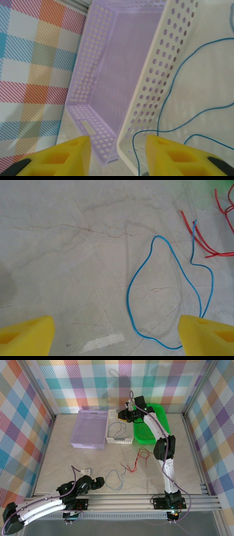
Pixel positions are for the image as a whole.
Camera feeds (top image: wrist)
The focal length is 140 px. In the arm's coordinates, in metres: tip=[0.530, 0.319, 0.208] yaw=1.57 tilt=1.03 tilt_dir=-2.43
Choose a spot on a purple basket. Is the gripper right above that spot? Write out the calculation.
Purple basket: at (109, 73)
Spot straight below the gripper: (208, 131)
Error right in the image ≈ -0.232 m
Error up in the image ≈ 0.155 m
Image right, in the arm's axes = (cos(yaw), sin(yaw)) = (cos(1.57), sin(1.57)) = (0.001, 1.000)
Image up, in the arm's axes = (-sin(yaw), cos(yaw)) = (-1.000, 0.001)
Move = error right * image right + error up * image up = -0.232 * (0.001, 1.000) + 0.155 * (-1.000, 0.001) = (-0.155, -0.232) m
Target = tip + move = (0.530, 0.319) + (-0.155, -0.232) = (0.375, 0.087) m
Distance to move = sqrt((-0.155)^2 + (-0.232)^2) = 0.279 m
Lined up (within 0.02 m)? 0.279 >= 0.02, so no
